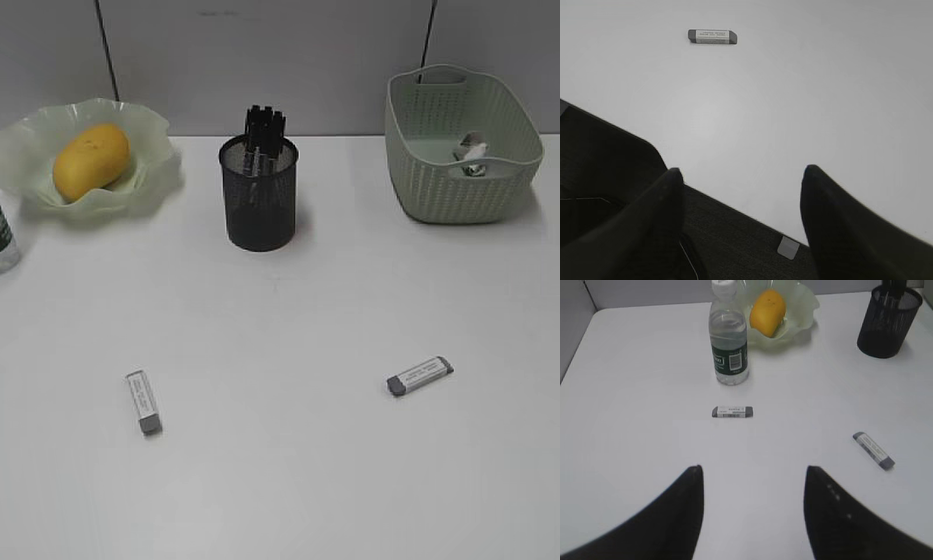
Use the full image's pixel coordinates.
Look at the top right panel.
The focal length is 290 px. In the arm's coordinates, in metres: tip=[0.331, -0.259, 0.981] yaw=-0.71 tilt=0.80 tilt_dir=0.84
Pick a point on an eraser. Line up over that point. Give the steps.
Eraser: pixel (713, 36)
Spot straight below the gripper: (736, 235)
Gap right in the picture ≈ -0.033 m
Gap up in the picture ≈ 0.230 m
Picture right, in the arm's axes = (cos(yaw), sin(yaw)) = (cos(-0.71), sin(-0.71)) = (0.758, -0.652)
Picture up, in the arm's axes = (-sin(yaw), cos(yaw)) = (0.652, 0.758)
Move = gap right * picture right + gap up * picture up = -0.033 * (0.758, -0.652) + 0.230 * (0.652, 0.758) = (0.125, 0.196) m
Target = tip + move = (0.331, -0.259) + (0.125, 0.196) = (0.456, -0.063) m
Distance to move = sqrt(0.125^2 + 0.196^2) = 0.232 m
Already lined up (within 0.02 m)? 0.232 >= 0.02, so no
